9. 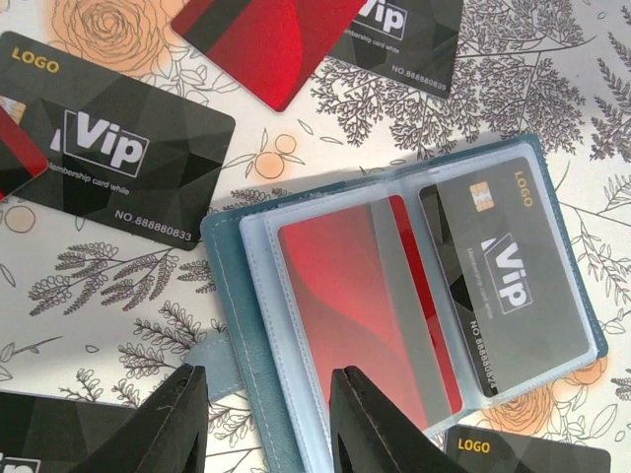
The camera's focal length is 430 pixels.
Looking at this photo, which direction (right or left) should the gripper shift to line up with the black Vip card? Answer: Left
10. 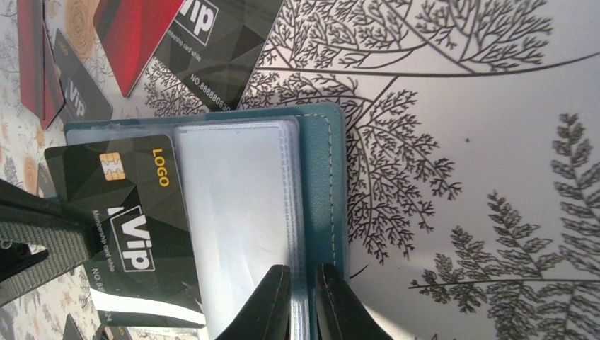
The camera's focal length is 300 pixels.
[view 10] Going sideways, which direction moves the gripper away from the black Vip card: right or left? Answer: Right
